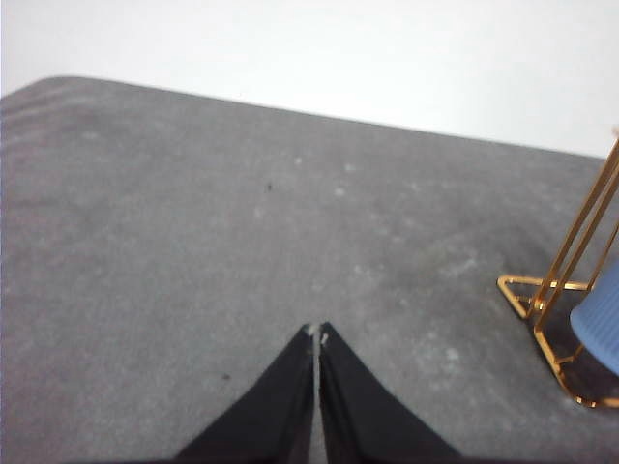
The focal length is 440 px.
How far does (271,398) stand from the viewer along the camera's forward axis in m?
0.084

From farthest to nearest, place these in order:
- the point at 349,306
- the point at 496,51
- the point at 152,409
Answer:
the point at 496,51 > the point at 349,306 > the point at 152,409

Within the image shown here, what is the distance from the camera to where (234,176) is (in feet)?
1.611

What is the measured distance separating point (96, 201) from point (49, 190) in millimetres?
45

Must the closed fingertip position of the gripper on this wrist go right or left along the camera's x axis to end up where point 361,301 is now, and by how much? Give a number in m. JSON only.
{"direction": "right", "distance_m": 0.034}

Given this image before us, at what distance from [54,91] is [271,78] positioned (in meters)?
0.311

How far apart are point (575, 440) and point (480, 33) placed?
57.0cm

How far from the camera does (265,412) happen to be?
0.079m

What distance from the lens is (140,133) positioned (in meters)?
0.549

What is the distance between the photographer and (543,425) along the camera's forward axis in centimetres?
26.8

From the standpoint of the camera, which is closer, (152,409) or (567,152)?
(152,409)

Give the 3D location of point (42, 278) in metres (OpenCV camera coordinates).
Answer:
(-0.192, 0.032, 0.308)

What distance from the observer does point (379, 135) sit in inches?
27.18

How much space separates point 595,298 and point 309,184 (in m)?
0.308

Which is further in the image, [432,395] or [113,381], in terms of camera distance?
[432,395]

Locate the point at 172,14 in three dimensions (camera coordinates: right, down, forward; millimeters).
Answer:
(-208, -315, 637)

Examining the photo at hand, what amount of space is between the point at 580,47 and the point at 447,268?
479 millimetres

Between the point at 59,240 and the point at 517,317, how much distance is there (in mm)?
369

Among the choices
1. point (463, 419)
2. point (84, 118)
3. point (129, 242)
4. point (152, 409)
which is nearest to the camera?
point (152, 409)

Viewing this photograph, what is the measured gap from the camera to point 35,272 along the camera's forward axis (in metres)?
0.313

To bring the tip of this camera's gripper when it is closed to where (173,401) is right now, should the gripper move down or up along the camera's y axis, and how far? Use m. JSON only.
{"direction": "down", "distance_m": 0.064}

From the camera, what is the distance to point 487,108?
27.61 inches

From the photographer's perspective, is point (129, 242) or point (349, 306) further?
point (129, 242)

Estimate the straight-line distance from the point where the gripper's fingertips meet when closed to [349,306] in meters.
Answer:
0.213

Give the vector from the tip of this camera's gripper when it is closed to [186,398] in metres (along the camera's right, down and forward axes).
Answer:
(-0.074, 0.063, 0.123)

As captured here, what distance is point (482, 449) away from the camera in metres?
0.248

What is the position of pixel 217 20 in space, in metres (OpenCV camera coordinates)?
(-0.144, -0.308, 0.640)
